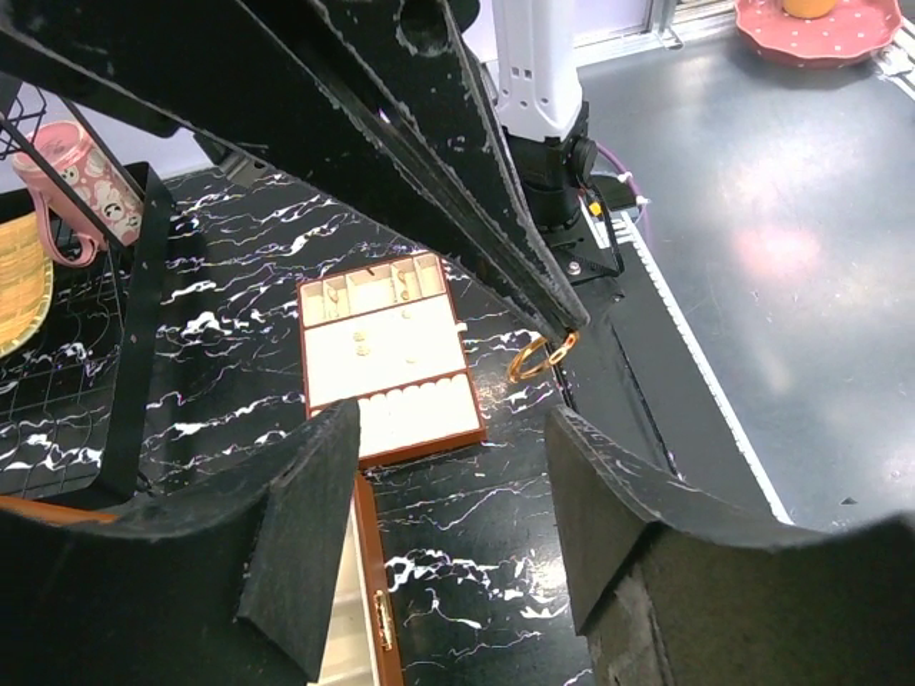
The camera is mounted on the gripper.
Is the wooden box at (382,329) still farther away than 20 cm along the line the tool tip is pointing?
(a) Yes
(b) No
a
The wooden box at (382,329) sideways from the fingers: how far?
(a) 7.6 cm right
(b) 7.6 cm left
b
